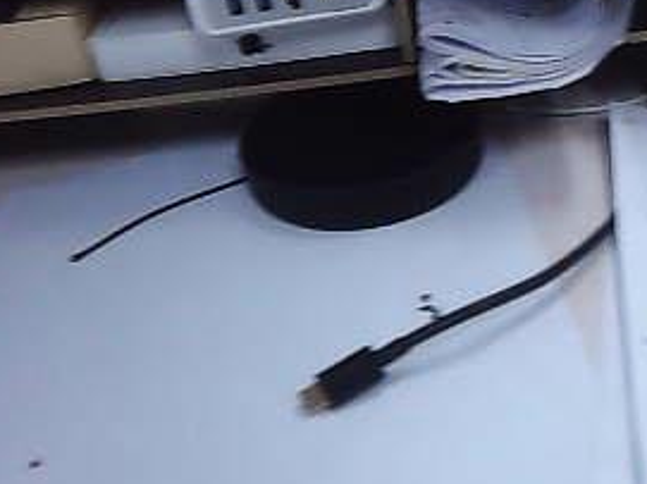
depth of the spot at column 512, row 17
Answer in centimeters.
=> Approx. 38.8 cm
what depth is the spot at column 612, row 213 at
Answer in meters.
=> Approx. 0.381 m
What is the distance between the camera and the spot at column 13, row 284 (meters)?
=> Approx. 0.421 m
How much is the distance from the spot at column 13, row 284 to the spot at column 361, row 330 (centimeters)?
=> Approx. 14.1 cm
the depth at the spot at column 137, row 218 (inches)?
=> Approx. 17.5 in
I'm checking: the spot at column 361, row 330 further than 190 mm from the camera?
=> Yes
